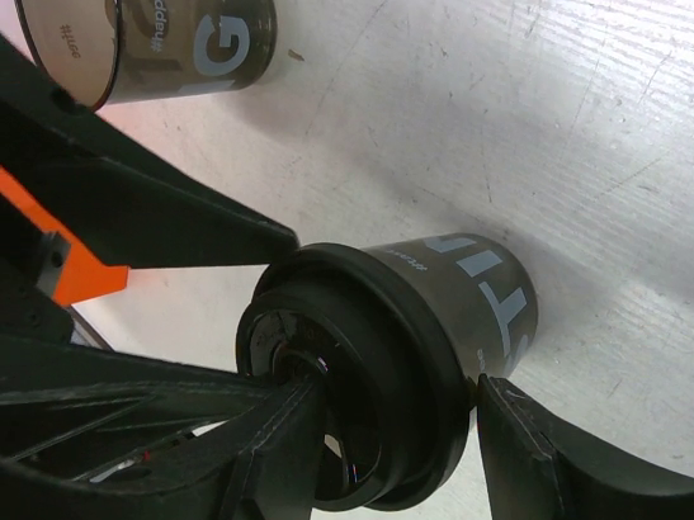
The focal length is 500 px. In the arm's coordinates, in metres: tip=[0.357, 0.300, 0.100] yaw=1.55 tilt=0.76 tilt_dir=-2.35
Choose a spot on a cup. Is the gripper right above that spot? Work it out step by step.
Cup: at (216, 34)
Where the gripper would land: (393, 365)
Gap right in the picture ≈ -0.135 m
Gap up in the picture ≈ 0.102 m
Picture right, in the arm's axes = (cos(yaw), sin(yaw)) = (cos(1.55), sin(1.55)) = (0.021, 1.000)
Picture up, in the arm's axes = (-sin(yaw), cos(yaw)) = (-1.000, 0.021)
Move = gap right · picture right + gap up · picture up = -0.135 · (0.021, 1.000) + 0.102 · (-1.000, 0.021) = (-0.105, -0.133) m
Goal = tip + move = (0.357, 0.300) + (-0.105, -0.133) = (0.252, 0.167) m
Length of the move = √((-0.105)² + (-0.133)²) = 0.169 m
Lined up (within 0.02 m)? 0.169 ≥ 0.02, so no
